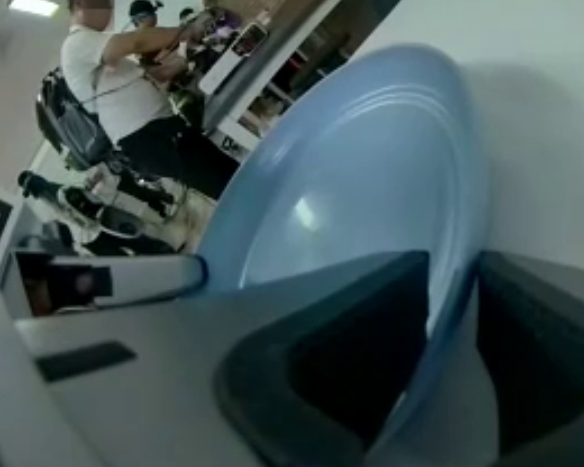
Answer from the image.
Checking: how far is point column 519, row 59 from point column 499, row 113? Give it in inches. Reply in plain English. I'd say 1.5 in.
What distance is point column 407, row 39 from the camera at? Give it in inches. Reply in plain English. Its depth is about 10.2 in.
Find the distance between point column 281, row 189 and the camera. Give it in inches. Reply in plain English. 10.7 in.
Range to point column 540, row 93? Give it in inches. Reply in plain English. About 4.8 in from the camera.
Distance from point column 281, row 189 to point column 322, row 142? Give it in inches. Reply in plain English. Looks like 2.0 in.
Range to point column 519, row 59? Give it in inches. Reply in plain English. It's 5.5 in away.
